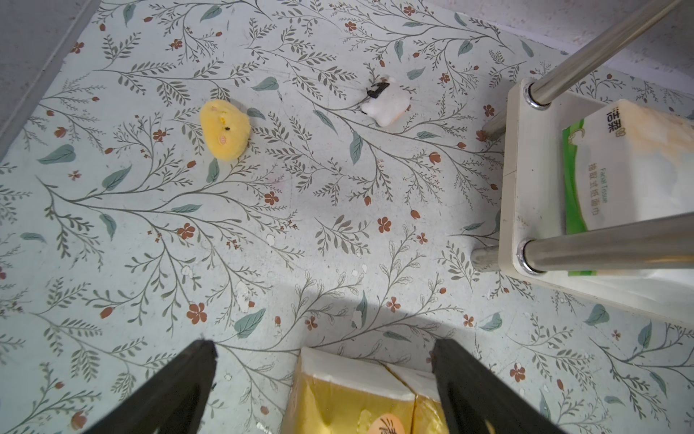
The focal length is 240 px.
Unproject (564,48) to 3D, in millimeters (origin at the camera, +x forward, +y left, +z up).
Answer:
(361, -349, 231)

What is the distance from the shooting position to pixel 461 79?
1.055 feet

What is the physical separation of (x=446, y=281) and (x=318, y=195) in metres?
0.163

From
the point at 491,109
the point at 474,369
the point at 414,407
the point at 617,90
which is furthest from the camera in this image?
the point at 617,90

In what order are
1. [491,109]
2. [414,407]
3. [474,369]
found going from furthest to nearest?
1. [491,109]
2. [414,407]
3. [474,369]

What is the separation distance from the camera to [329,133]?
0.933 feet

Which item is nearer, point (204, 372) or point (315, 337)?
point (204, 372)

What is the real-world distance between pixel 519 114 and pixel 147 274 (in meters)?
0.390

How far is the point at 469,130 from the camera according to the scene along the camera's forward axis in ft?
1.004

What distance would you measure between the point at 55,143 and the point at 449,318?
44.0cm

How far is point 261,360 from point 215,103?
0.242 metres

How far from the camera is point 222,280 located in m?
0.237

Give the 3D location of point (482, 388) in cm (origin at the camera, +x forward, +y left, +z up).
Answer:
(6.7, -4.2, -4.5)

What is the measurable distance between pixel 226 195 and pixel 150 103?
0.435 feet

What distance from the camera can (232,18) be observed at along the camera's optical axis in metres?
0.305

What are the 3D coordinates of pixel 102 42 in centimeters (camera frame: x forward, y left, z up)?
(27.8, 26.2, 18.6)

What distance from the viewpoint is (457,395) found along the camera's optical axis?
8.0 cm

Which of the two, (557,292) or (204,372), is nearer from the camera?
(204,372)

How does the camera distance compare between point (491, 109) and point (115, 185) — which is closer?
point (115, 185)

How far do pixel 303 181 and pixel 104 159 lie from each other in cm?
20.5

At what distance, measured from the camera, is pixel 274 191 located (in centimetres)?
26.2

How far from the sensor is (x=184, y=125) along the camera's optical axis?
267 mm

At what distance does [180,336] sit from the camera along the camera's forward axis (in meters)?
0.223
